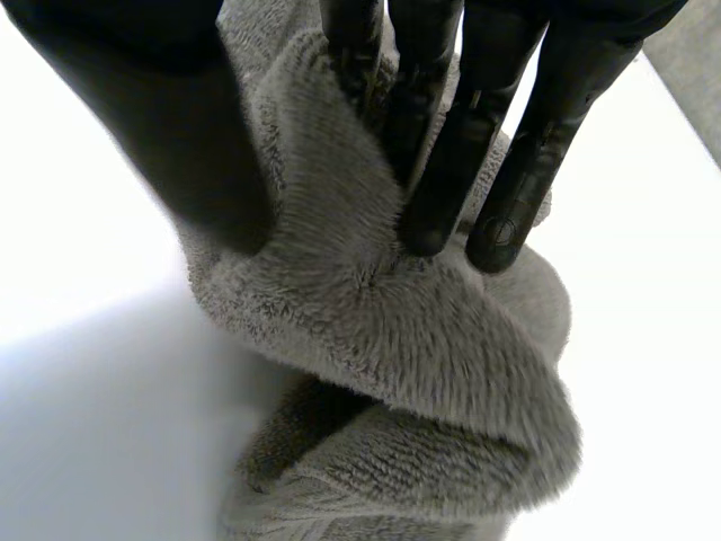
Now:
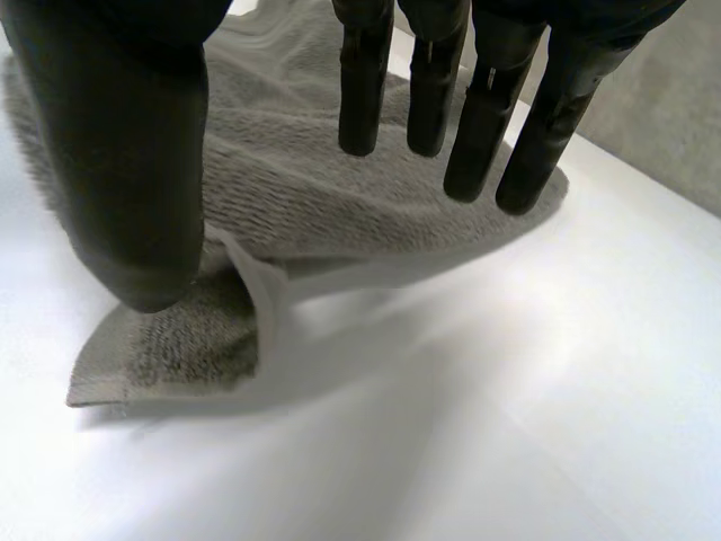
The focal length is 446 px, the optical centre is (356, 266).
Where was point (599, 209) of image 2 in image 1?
[611, 120]
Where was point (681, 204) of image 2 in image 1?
[690, 140]
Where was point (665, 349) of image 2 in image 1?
[599, 255]
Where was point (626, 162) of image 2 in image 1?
[664, 83]
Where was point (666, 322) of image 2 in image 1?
[613, 235]
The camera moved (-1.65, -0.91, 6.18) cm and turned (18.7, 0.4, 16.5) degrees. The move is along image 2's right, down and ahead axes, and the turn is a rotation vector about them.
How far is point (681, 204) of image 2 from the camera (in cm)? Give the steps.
In image 1: (690, 140)
Lens distortion: small
Corrected for the turn = (690, 140) rotated by (-18.7, -0.4, -16.5) degrees = (637, 205)
Shift in x = 637 − 681 = -44 px
Pixels from centre = 637 − 356 = 281 px
Depth = (focal length × move right − pixels from centre × move ahead) / shift = (446 × (-1.65) − 281 × 6.18) / (-44) = (-735.9 − 1736.58) / (-44) = -2472.48 / (-44) = 56.2 cm
